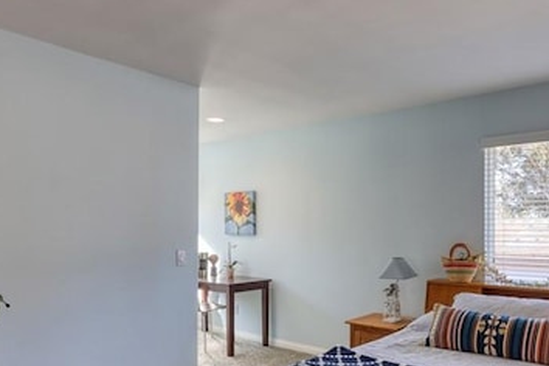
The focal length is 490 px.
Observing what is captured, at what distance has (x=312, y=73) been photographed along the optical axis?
351 cm

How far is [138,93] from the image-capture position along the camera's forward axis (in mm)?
3568

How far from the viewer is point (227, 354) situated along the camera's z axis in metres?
4.88

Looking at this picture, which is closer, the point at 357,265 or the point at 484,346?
the point at 484,346

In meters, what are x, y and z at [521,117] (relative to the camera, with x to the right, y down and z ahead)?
(1.89, -0.50, 3.64)

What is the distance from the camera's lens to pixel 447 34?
2767 mm

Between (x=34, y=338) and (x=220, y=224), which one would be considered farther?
(x=220, y=224)

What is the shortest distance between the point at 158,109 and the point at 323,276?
2363 millimetres

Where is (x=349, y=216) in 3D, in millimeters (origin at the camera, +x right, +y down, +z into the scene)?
(755, 338, 4760)

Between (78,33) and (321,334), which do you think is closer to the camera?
(78,33)

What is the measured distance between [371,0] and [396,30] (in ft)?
1.24

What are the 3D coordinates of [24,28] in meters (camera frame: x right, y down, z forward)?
(-1.38, -0.84, 2.93)

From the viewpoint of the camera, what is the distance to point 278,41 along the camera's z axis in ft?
9.69

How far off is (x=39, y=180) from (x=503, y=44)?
2.86 metres

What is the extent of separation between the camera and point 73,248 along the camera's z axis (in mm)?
3120

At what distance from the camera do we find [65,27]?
113 inches

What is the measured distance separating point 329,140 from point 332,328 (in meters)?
1.91

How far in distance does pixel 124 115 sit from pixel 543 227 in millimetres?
3108

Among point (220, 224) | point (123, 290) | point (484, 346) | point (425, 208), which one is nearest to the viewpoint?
point (484, 346)

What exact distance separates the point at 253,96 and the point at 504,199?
2185 millimetres

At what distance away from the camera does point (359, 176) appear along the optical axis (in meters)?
4.72

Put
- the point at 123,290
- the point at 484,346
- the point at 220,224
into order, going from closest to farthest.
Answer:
the point at 484,346 → the point at 123,290 → the point at 220,224

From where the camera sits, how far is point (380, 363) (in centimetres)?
242
